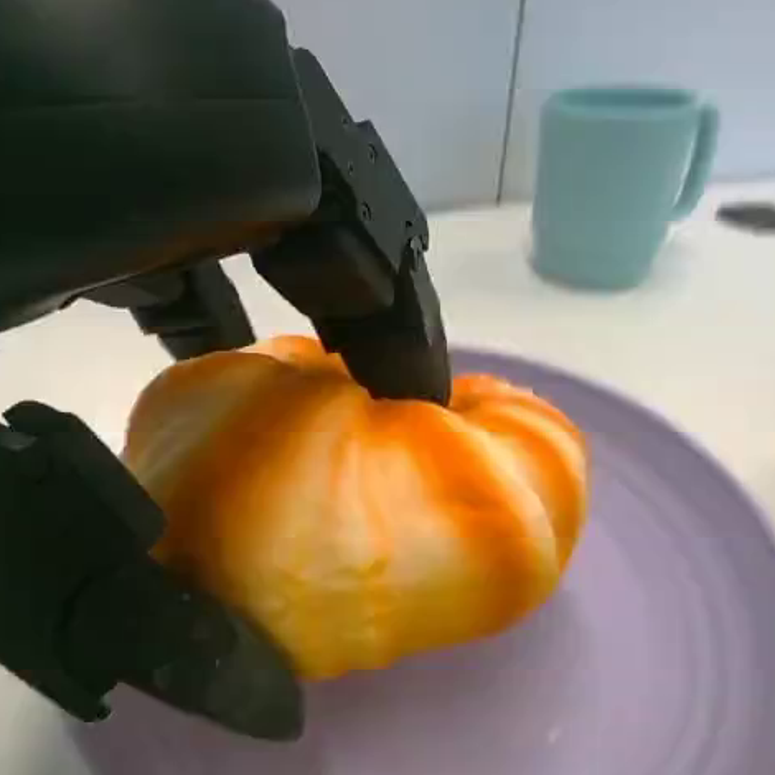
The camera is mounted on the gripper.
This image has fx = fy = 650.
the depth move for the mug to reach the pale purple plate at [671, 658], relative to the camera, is closer
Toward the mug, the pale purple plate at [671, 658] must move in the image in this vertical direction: up.
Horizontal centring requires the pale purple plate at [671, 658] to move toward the left.
